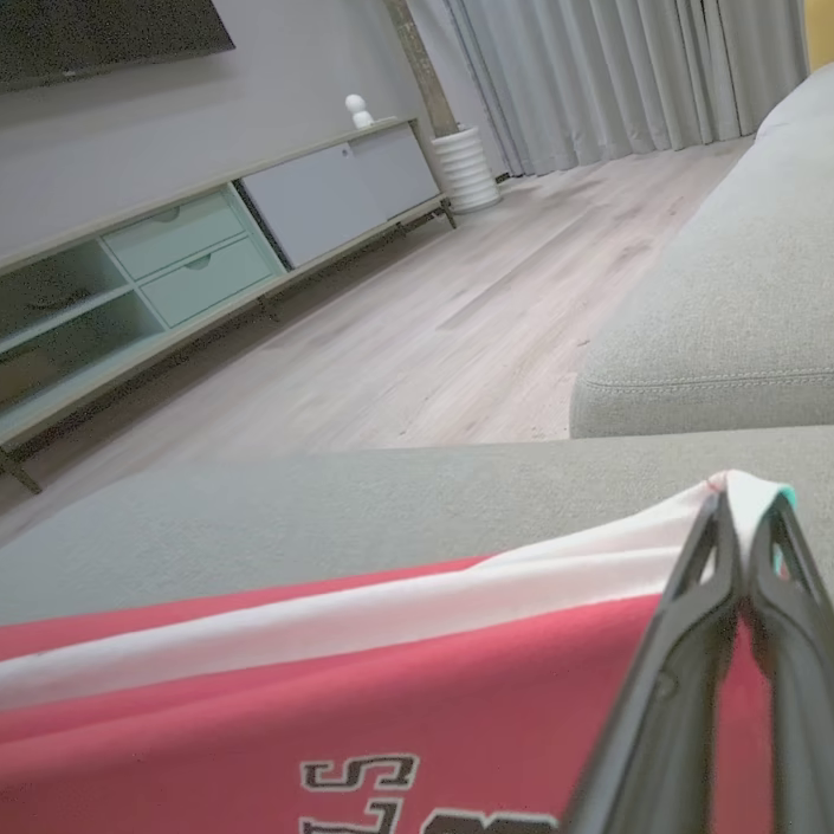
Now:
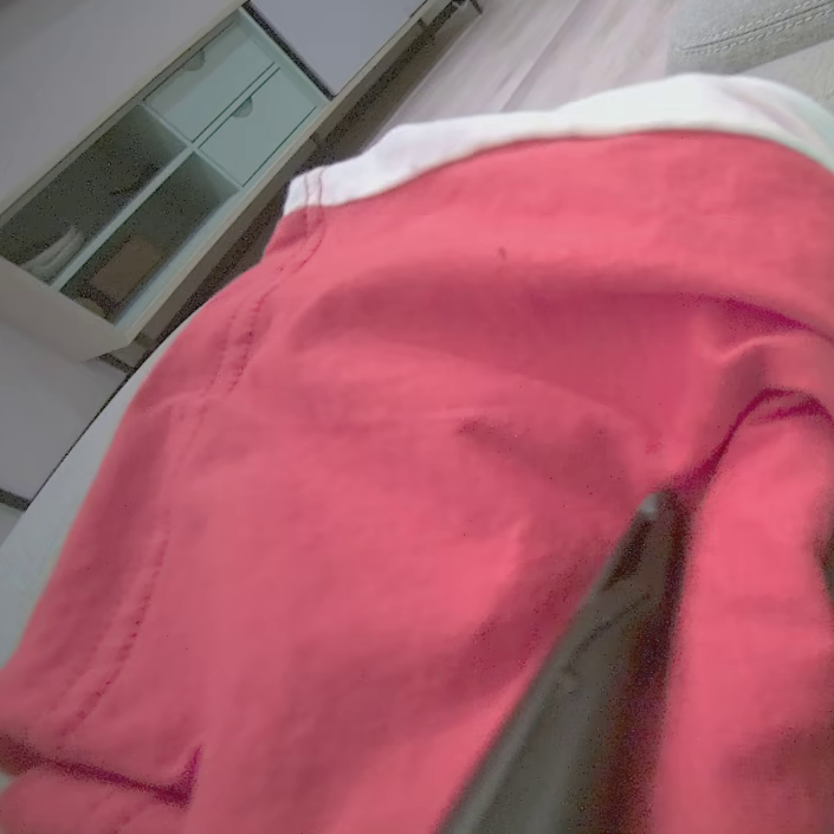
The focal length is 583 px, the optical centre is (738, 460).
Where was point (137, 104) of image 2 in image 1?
[94, 239]
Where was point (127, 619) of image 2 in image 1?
out of view
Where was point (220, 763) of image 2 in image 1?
out of view
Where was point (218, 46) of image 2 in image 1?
[195, 207]
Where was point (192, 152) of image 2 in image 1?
[131, 289]
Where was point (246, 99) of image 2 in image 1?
[205, 255]
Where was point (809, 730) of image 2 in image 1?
out of view
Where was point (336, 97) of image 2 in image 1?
[294, 270]
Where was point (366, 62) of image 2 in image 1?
[333, 247]
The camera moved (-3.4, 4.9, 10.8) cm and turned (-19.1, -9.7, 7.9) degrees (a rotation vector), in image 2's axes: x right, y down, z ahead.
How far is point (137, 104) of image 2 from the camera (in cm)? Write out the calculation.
Match in image 1: (94, 239)
Lens distortion: too large to triangulate
Estimated depth ≈ 142.4 cm
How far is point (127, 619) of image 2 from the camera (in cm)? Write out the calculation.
Match in image 1: out of view, so can't triangulate
Estimated depth ≈ 10.7 cm
